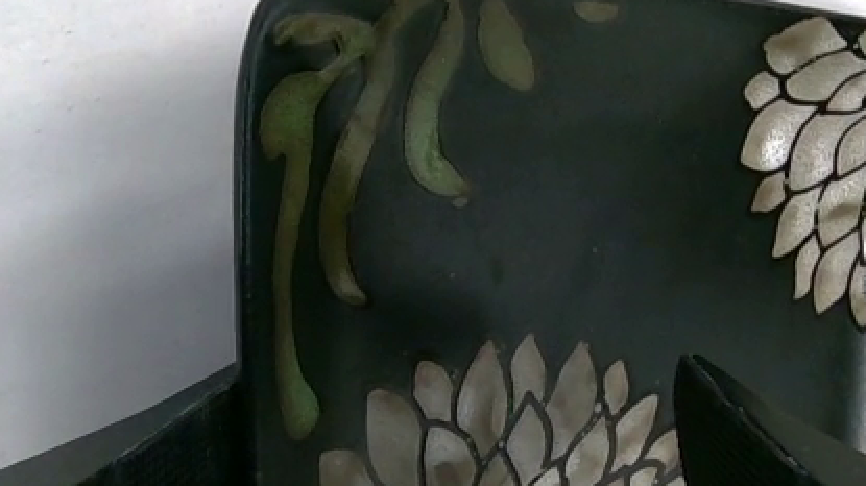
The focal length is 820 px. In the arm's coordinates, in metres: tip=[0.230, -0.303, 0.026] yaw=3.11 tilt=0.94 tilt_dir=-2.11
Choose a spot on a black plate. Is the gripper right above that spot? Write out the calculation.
Black plate: at (524, 190)
Going straight down, the gripper lands at: (456, 360)
Offset right in the picture ≈ 0.014 m
Offset up in the picture ≈ 0.031 m
Picture right, in the arm's axes = (cos(yaw), sin(yaw)) = (cos(3.11), sin(3.11)) = (-1.000, 0.032)
Picture up, in the arm's axes = (-sin(yaw), cos(yaw)) = (-0.032, -1.000)
Move = offset right * picture right + offset up * picture up = 0.014 * (-1.000, 0.032) + 0.031 * (-0.032, -1.000) = (-0.015, -0.031) m
New position = tip + move = (0.230, -0.303) + (-0.015, -0.031) = (0.215, -0.334) m
Length of the move = sqrt((-0.015)^2 + (-0.031)^2) = 0.034 m
Lined up (within 0.02 m)? 0.034 >= 0.02, so no
